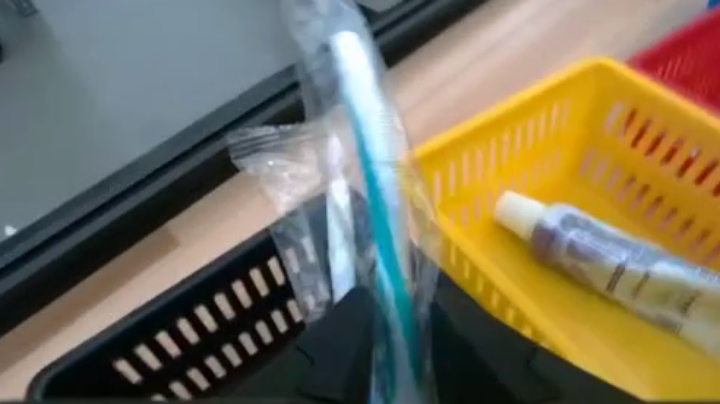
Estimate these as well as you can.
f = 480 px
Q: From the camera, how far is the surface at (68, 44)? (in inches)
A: approx. 74.2 inches
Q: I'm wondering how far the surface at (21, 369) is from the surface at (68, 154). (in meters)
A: approx. 1.532 meters
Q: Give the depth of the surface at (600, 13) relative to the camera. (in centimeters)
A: approx. 32.4 centimeters
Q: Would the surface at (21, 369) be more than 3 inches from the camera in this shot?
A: yes
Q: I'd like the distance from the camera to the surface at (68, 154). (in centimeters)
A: approx. 148.3 centimeters
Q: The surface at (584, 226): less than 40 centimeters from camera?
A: yes
